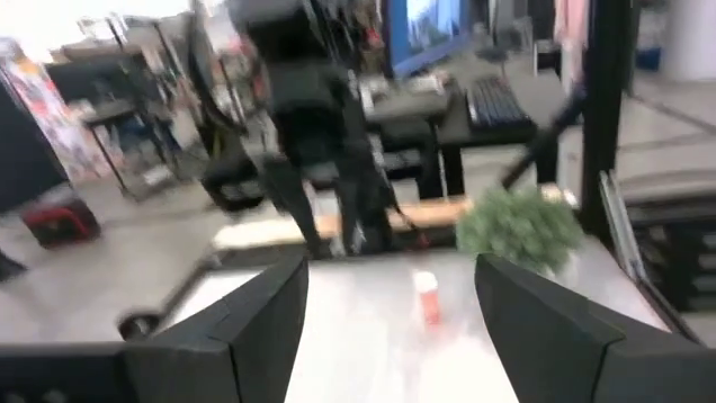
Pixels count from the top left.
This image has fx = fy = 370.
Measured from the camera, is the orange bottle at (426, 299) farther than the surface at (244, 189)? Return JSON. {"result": true}
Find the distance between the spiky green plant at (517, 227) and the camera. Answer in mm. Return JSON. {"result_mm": 436}
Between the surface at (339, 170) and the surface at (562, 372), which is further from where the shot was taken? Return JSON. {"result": "surface at (339, 170)"}
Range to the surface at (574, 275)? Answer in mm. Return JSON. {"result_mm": 510}
